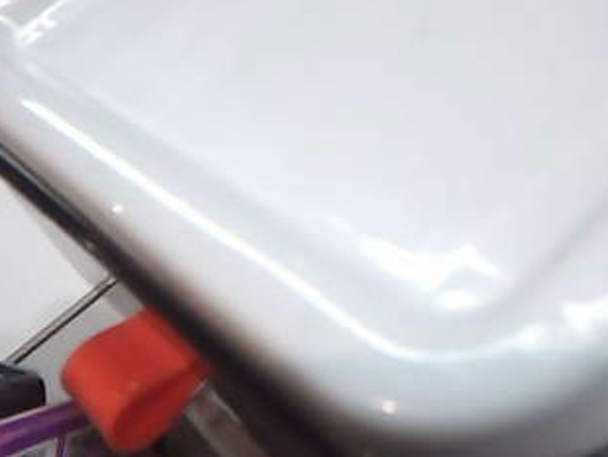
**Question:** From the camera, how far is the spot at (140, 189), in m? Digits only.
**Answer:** 0.108

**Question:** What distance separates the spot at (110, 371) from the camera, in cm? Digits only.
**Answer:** 12.8

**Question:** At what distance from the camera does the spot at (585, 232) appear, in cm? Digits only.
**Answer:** 8.0

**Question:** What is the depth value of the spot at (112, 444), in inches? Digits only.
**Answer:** 4.9

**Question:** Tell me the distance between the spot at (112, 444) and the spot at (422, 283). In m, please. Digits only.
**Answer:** 0.062

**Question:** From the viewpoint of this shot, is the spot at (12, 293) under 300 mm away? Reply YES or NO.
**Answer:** NO

